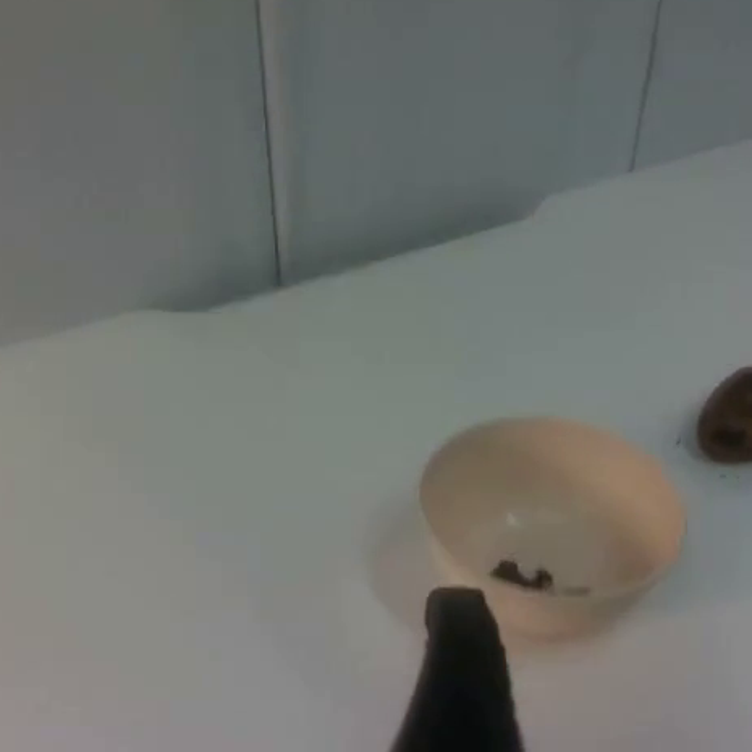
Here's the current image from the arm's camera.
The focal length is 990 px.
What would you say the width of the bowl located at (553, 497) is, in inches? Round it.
About 6 in.
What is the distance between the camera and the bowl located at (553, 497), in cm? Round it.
About 63 cm.
